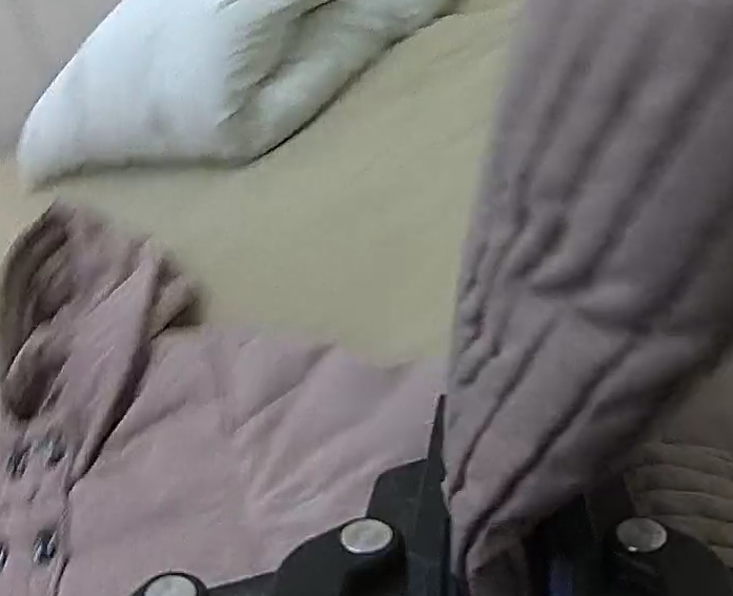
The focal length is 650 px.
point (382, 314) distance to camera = 14.4 inches
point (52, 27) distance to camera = 61.3 inches
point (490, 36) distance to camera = 25.5 inches
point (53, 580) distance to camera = 10.9 inches
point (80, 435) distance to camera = 14.1 inches
